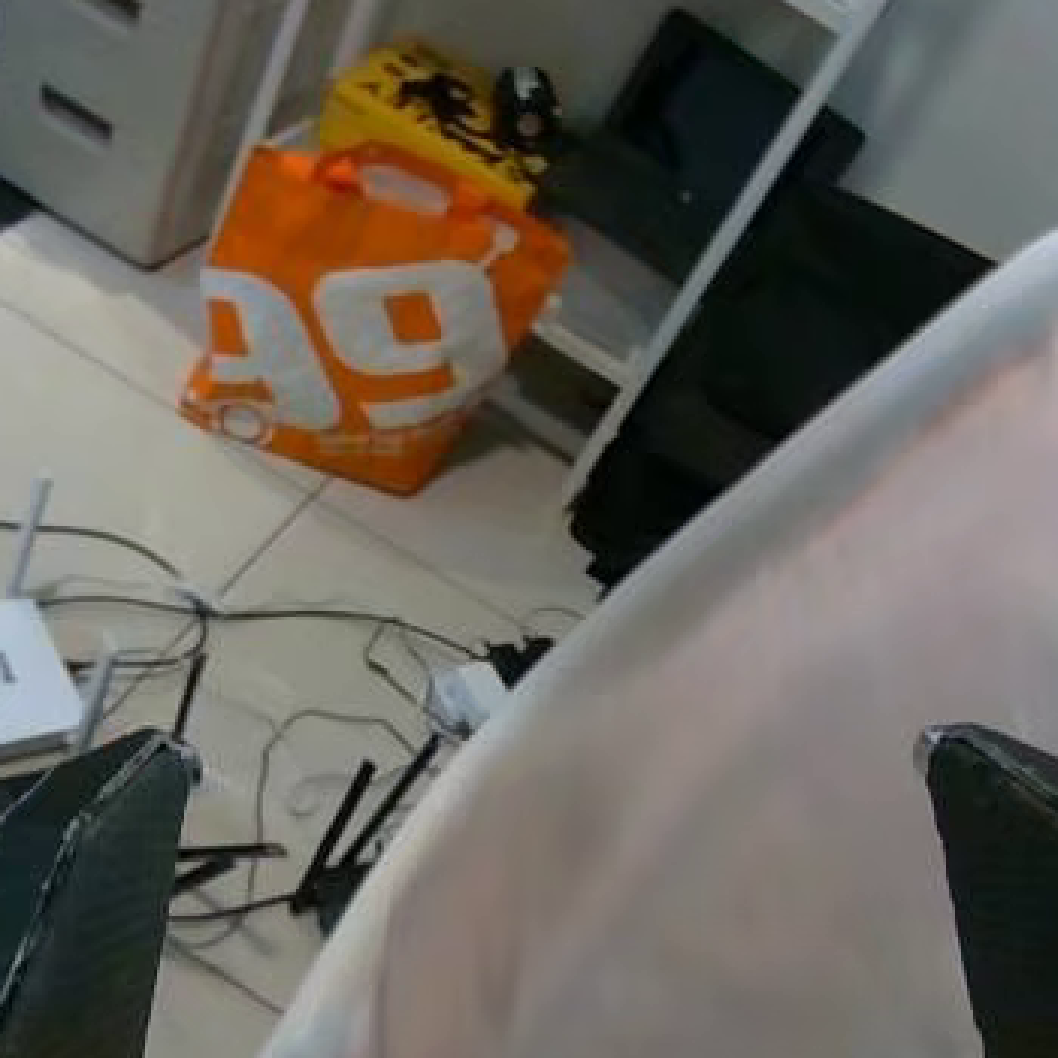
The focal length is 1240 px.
(1) Is the breadth of the orange bag at pixel (376, 291) smaller than 18cm?
Solution: no
(2) Say the depth of the orange bag at pixel (376, 291).
Solution: approx. 127cm
